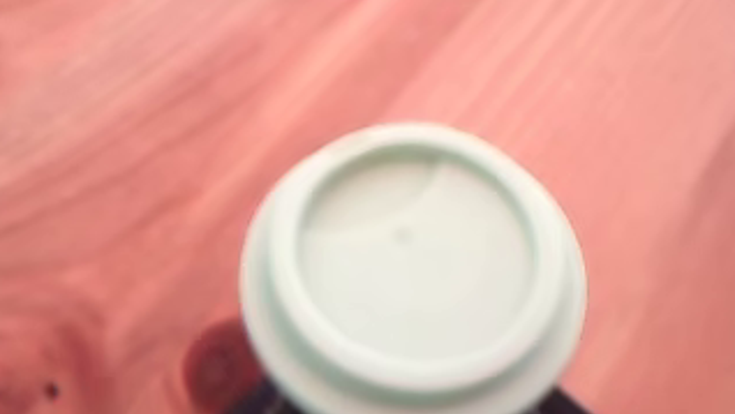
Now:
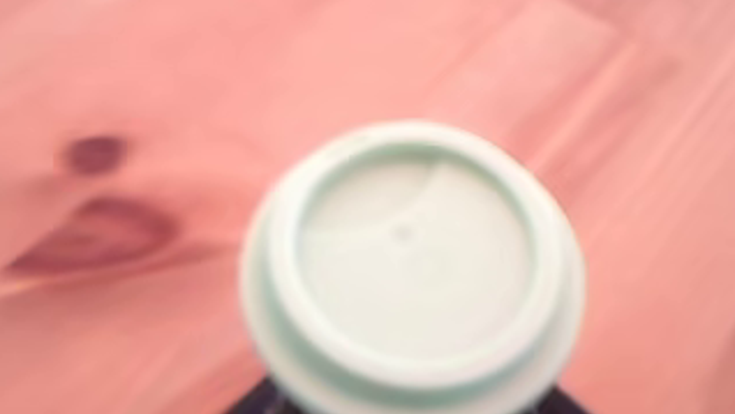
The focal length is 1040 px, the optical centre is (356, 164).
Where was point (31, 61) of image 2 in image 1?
out of view
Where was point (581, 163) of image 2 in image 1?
out of view
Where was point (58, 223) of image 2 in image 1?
out of view
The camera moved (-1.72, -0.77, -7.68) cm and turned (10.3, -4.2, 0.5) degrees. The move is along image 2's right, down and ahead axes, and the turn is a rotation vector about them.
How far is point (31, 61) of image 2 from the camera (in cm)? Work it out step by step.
Match in image 1: out of view, so can't triangulate
Depth by eye ~ 27.9 cm
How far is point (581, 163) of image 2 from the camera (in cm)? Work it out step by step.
Match in image 1: out of view, so can't triangulate
Depth by eye ~ 26.9 cm
